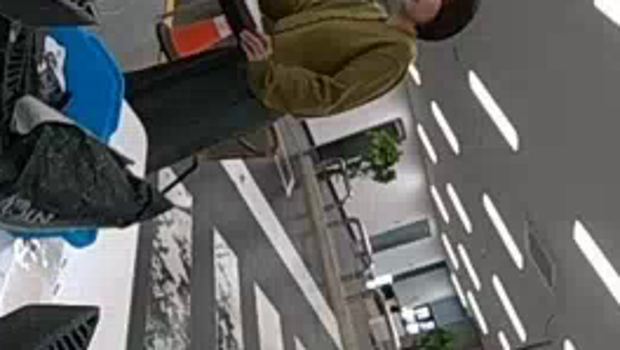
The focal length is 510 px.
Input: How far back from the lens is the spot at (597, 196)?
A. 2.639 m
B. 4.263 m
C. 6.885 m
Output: B.
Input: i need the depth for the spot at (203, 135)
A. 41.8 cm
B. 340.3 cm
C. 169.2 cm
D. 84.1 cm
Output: C.
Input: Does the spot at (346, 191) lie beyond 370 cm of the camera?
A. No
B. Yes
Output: B.
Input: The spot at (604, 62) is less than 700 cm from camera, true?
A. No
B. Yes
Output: B.
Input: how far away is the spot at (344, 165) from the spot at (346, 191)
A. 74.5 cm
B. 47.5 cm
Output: B.
